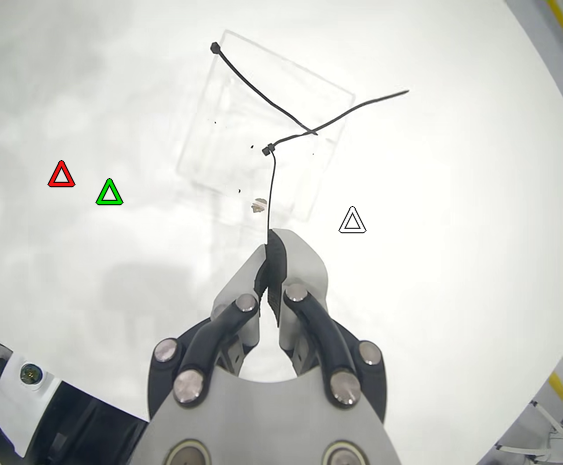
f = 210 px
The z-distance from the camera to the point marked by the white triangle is 8.0in.
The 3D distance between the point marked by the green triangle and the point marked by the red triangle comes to 1.6in.
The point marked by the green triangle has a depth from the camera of 6.6in.
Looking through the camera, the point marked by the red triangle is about 6.3in away.
